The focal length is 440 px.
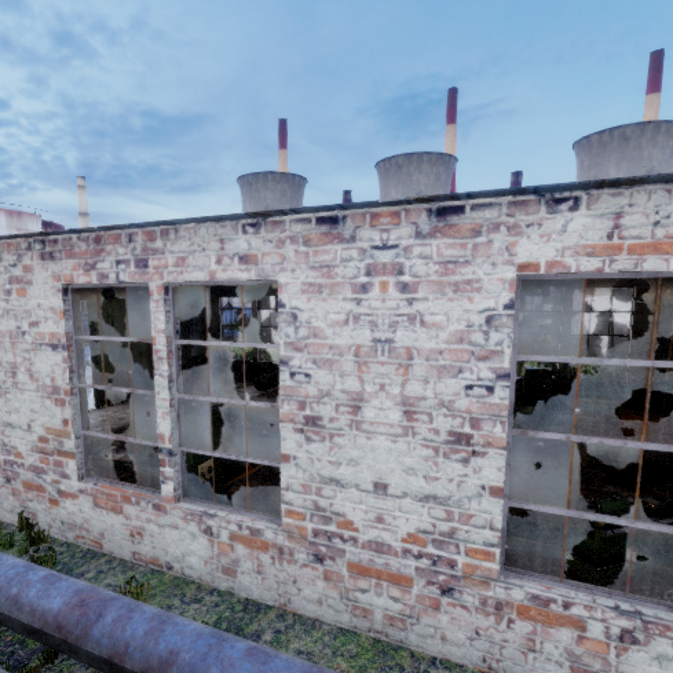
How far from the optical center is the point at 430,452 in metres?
4.78

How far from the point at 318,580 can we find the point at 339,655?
819 mm

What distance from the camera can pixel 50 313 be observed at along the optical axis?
21.7ft

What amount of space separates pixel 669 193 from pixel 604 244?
0.58 meters

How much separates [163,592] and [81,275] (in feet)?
15.4

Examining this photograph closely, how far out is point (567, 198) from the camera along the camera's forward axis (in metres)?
4.16

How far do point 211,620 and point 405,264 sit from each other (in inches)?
196

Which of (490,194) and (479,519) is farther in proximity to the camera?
(479,519)

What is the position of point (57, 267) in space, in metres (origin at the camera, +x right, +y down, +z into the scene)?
(-4.25, -1.04, 6.46)

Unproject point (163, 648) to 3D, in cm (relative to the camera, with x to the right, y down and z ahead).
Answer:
(-142, 256, 341)

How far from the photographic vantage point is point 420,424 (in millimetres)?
4784

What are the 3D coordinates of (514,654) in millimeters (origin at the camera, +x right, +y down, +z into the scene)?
(1873, 3380, 4660)

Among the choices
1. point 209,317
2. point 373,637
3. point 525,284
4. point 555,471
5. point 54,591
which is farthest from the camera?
point 209,317

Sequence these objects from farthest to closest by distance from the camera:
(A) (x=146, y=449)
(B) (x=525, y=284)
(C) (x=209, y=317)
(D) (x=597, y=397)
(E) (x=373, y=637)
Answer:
(C) (x=209, y=317) → (B) (x=525, y=284) → (D) (x=597, y=397) → (A) (x=146, y=449) → (E) (x=373, y=637)

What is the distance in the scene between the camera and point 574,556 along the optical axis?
17.8 feet

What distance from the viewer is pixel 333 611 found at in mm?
5358

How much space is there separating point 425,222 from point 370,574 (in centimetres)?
405

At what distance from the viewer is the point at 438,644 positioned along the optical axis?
16.2 ft

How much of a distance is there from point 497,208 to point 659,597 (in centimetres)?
565

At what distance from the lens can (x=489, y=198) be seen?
14.4 ft

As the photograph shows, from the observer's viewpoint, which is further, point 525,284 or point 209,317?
point 209,317

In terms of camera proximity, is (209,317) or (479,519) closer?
(479,519)

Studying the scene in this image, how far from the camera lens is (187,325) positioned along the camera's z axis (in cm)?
999
